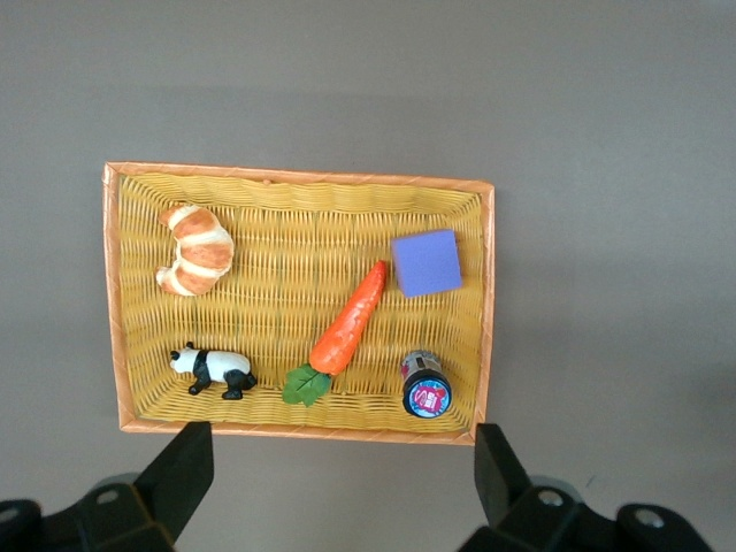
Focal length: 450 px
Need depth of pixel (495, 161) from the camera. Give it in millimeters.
about 510 millimeters

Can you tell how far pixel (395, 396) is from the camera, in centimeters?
about 53.2 centimeters

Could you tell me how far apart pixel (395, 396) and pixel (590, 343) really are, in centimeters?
about 24.8 centimeters

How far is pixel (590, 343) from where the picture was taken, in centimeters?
about 54.2 centimeters

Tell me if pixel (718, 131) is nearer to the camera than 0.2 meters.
no

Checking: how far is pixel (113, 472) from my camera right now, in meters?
about 0.548 meters

